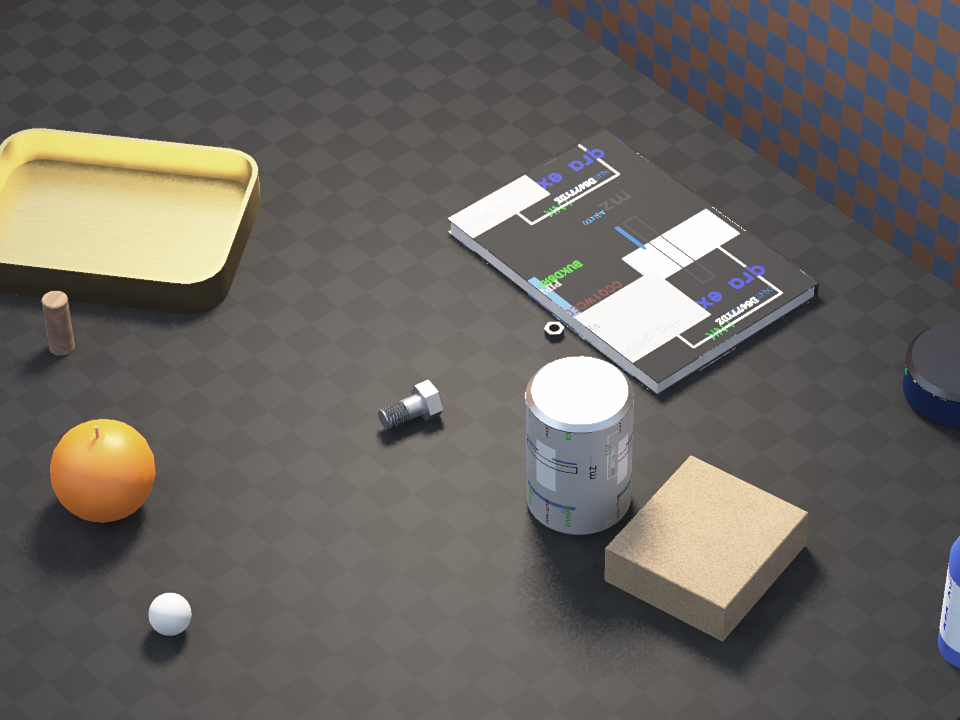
**How far off is the book located at [632, 261] from whoever took this picture?
Options: 2.2m | 1.5m**
2.2m

**Depth-wise, which is further back, the spot at [0, 112] or the spot at [541, 462]?
Options: the spot at [0, 112] | the spot at [541, 462]**
the spot at [0, 112]

**Range to the bolt located at [413, 406]?
Options: 2.1m | 4.0m | 7.5m**
2.1m

**distance camera the spot at [571, 301]
Options: 1.3m | 2.2m | 3.6m | 0.8m**
2.2m

